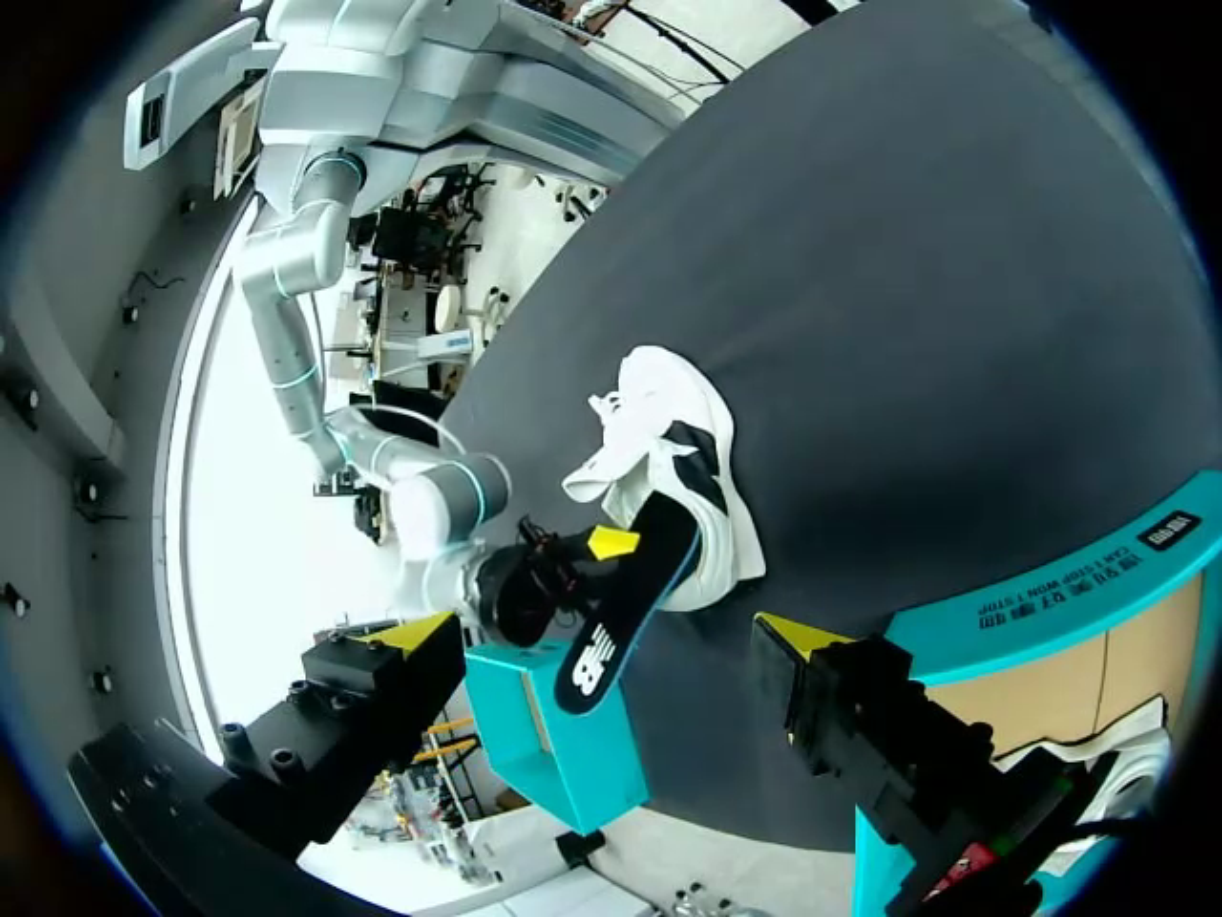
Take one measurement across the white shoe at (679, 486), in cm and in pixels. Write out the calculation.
True size ≈ 24.1 cm
Opposite edges: (604, 398), (755, 575)
Size in the image = √((755 - 604)² + (575 - 398)²) = 233 px
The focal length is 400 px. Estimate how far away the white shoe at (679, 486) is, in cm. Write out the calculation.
Distance = focal length · true size / size in the image = 400 · 24.1 / 233 = 41.4 cm
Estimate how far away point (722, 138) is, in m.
0.373
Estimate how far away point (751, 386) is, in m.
0.386
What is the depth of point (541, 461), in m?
0.700
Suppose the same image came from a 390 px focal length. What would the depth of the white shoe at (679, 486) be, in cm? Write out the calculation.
Distance = focal length · true size / size in the image = 390 · 24.1 / 233 = 40.3 cm
